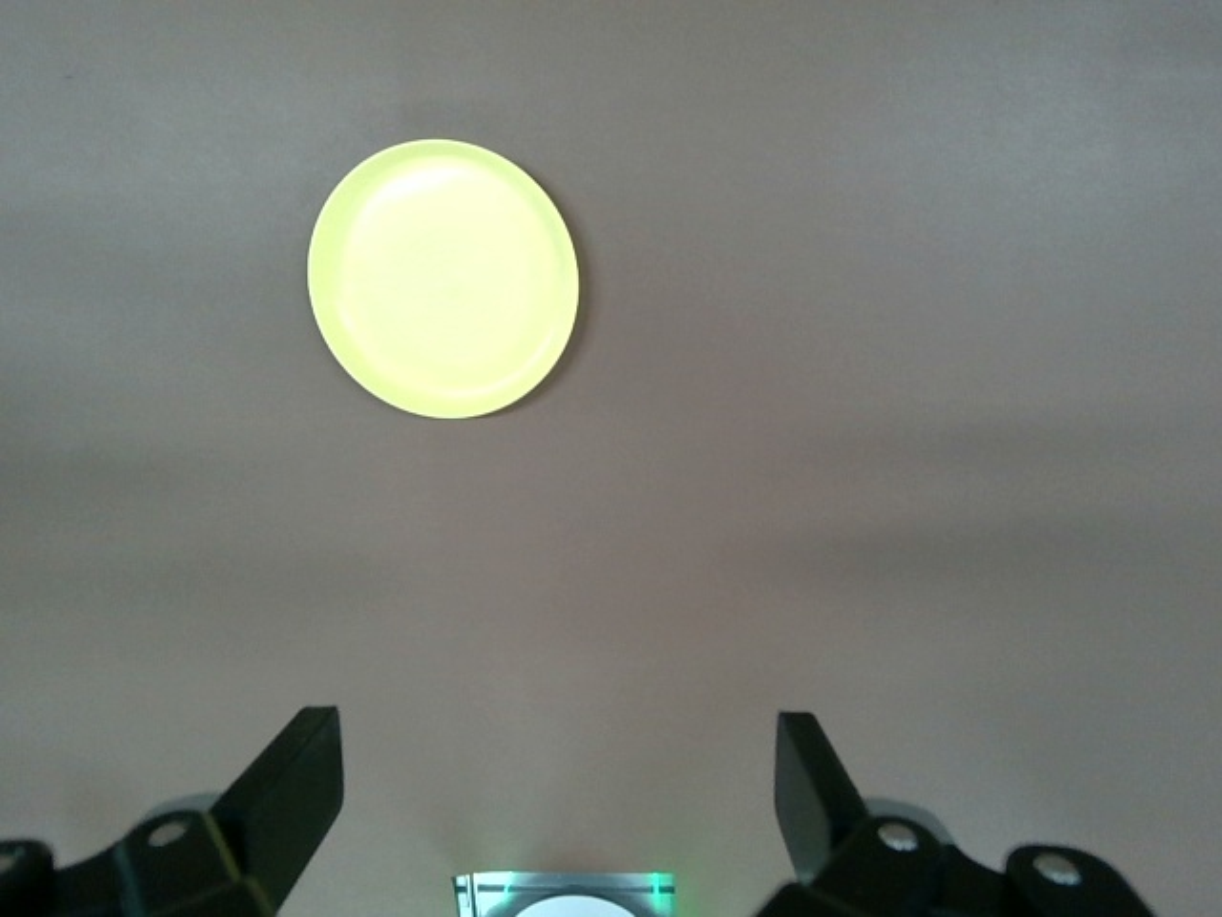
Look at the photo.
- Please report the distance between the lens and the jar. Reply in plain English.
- I can't tell, because I don't see any jar.
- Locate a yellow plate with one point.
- (445, 279)
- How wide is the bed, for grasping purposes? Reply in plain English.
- This image doesn't seem to have a bed in it.
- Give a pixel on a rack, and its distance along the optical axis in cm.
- I can't tell, because I don't see any rack.
